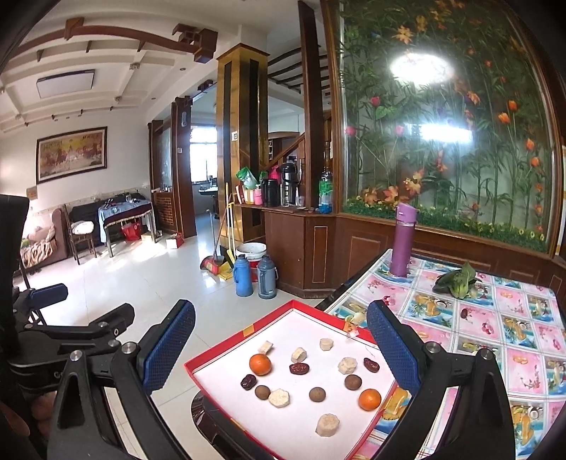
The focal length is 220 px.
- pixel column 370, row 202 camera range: 1.455 meters
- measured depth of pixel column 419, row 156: 1.149 meters
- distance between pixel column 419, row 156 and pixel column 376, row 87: 0.582 meters
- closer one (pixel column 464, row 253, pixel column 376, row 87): Pixel column 464, row 253
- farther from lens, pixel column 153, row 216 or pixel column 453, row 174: Pixel column 153, row 216
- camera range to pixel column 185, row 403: 0.795 meters
